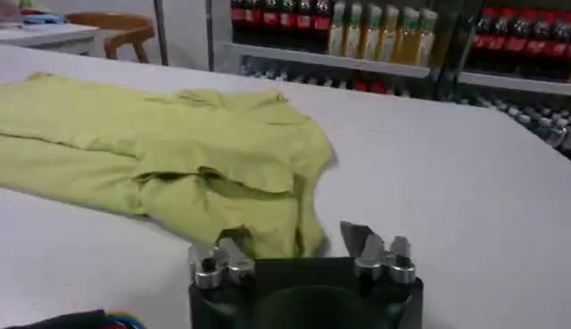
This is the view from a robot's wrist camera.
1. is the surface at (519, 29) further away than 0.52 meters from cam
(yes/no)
yes
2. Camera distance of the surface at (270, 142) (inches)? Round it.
Approximately 15 inches.
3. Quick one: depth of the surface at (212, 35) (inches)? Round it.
About 48 inches from the camera.
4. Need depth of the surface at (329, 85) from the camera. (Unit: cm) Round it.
139 centimeters, roughly.
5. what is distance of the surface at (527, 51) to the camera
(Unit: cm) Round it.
Roughly 112 centimeters.
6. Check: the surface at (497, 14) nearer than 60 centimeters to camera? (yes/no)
no
